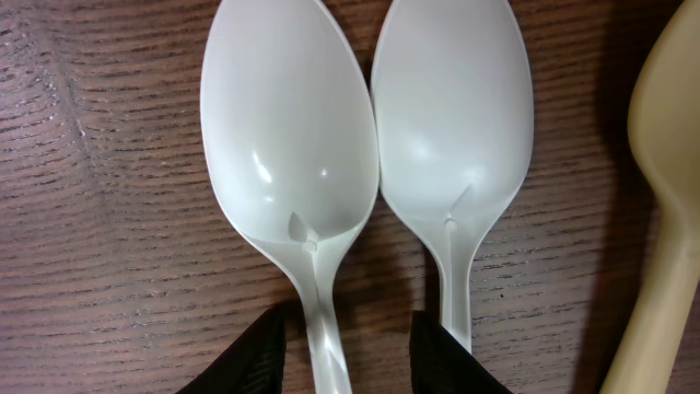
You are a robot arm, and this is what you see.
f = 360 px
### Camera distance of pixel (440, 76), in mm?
74 mm.

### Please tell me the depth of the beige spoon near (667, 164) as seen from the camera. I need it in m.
0.080 m.

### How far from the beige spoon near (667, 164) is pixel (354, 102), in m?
0.072 m.

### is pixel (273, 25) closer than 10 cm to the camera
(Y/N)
Y.

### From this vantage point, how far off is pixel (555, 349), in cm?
11.0 cm.

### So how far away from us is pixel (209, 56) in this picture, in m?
0.071 m.

